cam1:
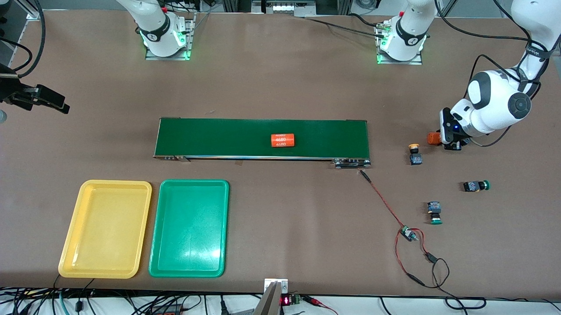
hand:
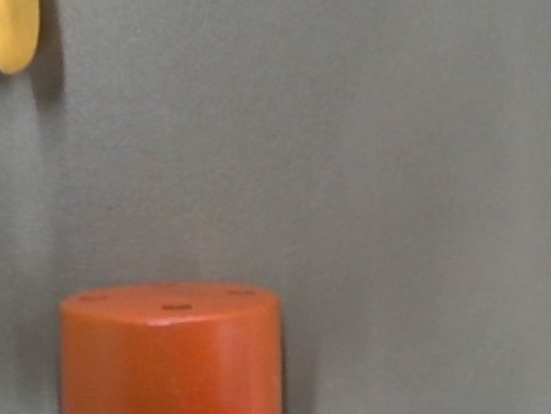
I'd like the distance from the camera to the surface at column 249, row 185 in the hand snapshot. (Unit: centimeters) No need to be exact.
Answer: 17 cm.
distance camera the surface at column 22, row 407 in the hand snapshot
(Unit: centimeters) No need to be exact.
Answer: 16 cm.
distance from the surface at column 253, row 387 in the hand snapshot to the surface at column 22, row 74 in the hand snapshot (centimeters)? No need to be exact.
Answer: 9 cm.
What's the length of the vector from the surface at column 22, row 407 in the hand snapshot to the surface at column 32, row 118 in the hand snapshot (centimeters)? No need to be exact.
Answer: 7 cm.
